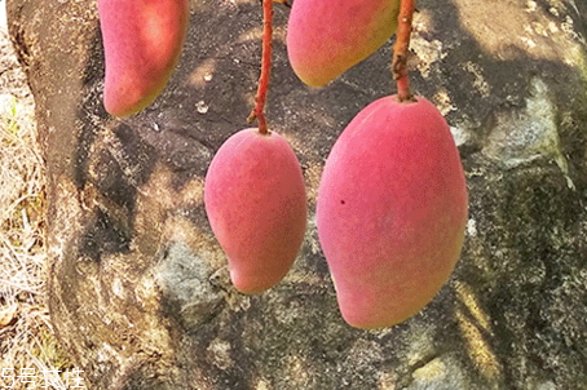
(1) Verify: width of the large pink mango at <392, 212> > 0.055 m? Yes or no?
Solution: yes
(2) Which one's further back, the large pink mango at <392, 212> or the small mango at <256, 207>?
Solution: the small mango
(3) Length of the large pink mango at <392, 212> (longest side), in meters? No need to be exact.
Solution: roughly 0.13 m
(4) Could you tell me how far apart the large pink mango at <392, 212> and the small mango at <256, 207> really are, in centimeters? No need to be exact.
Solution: roughly 14 cm
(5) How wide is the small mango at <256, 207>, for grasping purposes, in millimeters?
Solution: roughly 67 mm
